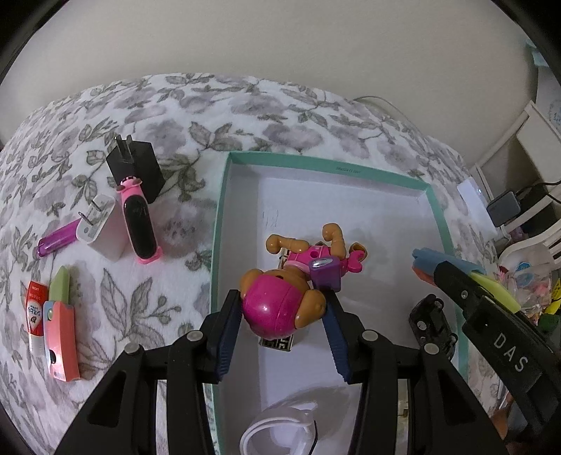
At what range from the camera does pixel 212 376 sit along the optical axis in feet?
0.209

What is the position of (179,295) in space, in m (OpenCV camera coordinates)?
(-0.076, 0.041, 0.148)

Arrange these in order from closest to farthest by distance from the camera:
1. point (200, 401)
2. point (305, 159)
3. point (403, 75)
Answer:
point (200, 401) → point (305, 159) → point (403, 75)

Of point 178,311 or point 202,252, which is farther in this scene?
point 202,252

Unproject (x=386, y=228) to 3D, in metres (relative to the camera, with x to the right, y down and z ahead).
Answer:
(0.110, -0.013, 0.204)

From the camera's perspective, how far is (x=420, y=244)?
206 millimetres

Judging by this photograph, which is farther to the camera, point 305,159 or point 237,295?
point 305,159

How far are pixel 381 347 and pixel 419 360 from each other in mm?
18

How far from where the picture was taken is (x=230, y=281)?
0.157m

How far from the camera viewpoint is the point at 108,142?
19.2 centimetres

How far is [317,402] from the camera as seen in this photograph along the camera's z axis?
0.423 ft

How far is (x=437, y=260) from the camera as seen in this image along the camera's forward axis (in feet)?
0.422

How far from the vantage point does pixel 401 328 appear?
0.537ft

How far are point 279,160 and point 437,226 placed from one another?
19.2 cm

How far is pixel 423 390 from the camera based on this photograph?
4.6cm

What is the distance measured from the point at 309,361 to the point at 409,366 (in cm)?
9.6

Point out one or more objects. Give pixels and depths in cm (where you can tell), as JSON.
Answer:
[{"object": "pink watch", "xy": [140, 224], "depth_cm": 12.1}, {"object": "red tube", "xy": [35, 308]}, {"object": "floral blanket", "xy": [147, 300], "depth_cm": 14.0}, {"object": "white band", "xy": [280, 430]}, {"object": "toy dog", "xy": [288, 290], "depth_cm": 10.1}, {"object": "white plug", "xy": [102, 228], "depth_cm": 11.6}]

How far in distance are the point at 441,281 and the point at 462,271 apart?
0.017 metres
